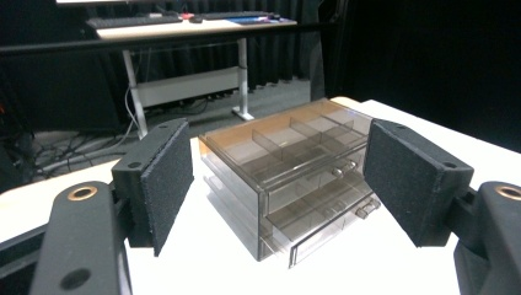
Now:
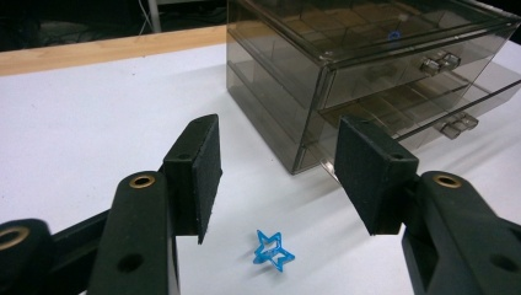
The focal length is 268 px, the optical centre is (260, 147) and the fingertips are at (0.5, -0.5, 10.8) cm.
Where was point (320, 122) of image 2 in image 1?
[269, 223]
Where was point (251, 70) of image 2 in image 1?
[218, 184]
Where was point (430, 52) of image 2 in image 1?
[337, 162]
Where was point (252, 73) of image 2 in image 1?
[220, 183]
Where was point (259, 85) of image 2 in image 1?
[225, 193]
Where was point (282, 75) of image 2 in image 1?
[236, 189]
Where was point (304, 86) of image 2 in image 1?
[251, 199]
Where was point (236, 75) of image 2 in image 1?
[208, 186]
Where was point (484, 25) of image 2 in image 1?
[366, 139]
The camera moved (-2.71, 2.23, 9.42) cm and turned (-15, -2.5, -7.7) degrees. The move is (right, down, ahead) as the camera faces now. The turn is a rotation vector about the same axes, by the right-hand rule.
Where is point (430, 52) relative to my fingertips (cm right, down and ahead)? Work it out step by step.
In image 1: (337, 162)
Lens distortion: small
With the camera's turn undone = (337, 162) rotated by (15, 2.5, 7.7) degrees = (353, 102)
Parallax in x = 353 - 430 = -77 px
Pixels from centre = 353 - 260 = 93 px
Depth = (focal length * move right - pixels from centre * move ahead) / parallax = (268 * (-2.71) - 93 * 9.42) / (-77) = (-726.28 - 876.06) / (-77) = -1602.34 / (-77) = 20.8 cm
Right of the camera: about 13.4 cm
Down from the camera: about -7.5 cm
Offset = (right, down, depth) - fingertips = (13.4, -7.5, 20.8) - (0.5, -0.5, 10.8) = (12.9, -7.0, 10.0) cm
Would the fingertips close on that exact spot? no
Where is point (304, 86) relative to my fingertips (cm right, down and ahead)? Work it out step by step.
In image 1: (251, 199)
Lens distortion: small
With the camera's turn undone = (251, 199) rotated by (15, 2.5, 7.7) degrees = (261, 127)
Parallax in x = 261 - 304 = -43 px
Pixels from centre = 261 - 260 = 1 px
Depth = (focal length * move right - pixels from centre * move ahead) / parallax = (268 * (-2.71) - 1 * 9.42) / (-43) = (-726.28 - 9.42) / (-43) = -735.7 / (-43) = 17.1 cm
Right of the camera = (x - centre x) * depth / focal length = (304 - 260) * 17.1 / 268 = 2.8 cm
Down from the camera = (y - centre y) * depth / focal length = (86 - 147) * 17.1 / 268 = -3.9 cm
Offset = (right, down, depth) - fingertips = (2.8, -3.9, 17.1) - (0.5, -0.5, 10.8) = (2.3, -3.4, 6.3) cm
Would the fingertips close on that exact spot? no
